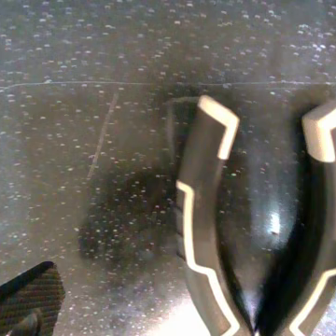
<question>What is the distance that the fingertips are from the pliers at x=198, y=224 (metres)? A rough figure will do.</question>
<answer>It measures 0.02 m.</answer>
